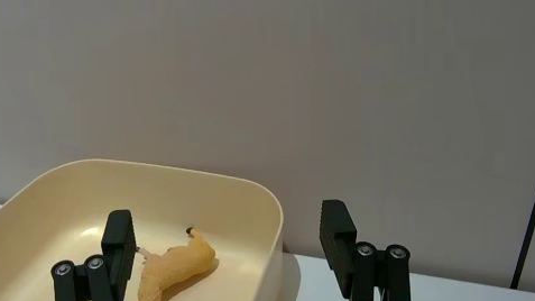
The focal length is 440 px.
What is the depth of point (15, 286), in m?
0.396
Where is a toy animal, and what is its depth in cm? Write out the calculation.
Position in the image: (184, 262)
Endpoints: (138, 297), (200, 233)
Size in pixels = √((200 - 138)² + (297 - 233)²) = 89 px
Physical size ≈ 8.1 cm
Depth = focal length × physical size / size in pixels = 440 × 8.1 / 89 = 40.0 cm
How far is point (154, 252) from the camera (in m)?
0.426
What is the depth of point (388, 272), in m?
0.140
